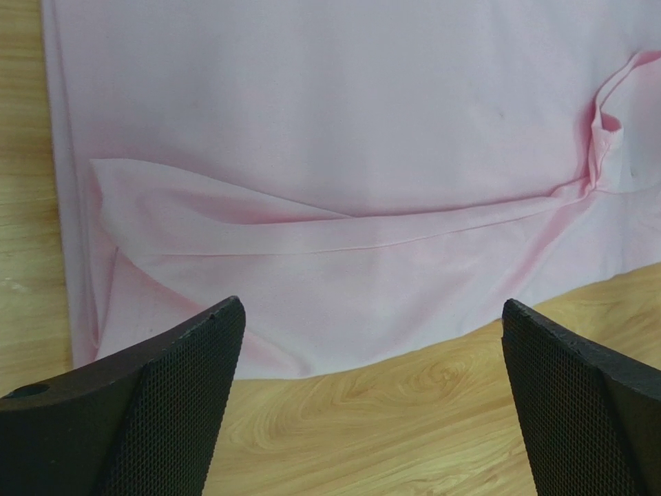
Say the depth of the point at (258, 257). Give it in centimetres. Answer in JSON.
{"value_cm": 23.6}
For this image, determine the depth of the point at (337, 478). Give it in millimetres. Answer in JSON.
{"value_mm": 281}
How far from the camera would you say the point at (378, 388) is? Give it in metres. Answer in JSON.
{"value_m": 0.287}
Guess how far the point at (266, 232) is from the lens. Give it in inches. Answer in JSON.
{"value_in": 9.3}
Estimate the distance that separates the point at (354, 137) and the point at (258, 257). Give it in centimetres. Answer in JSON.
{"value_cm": 8.7}
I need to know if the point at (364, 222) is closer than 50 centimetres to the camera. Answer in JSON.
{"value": true}
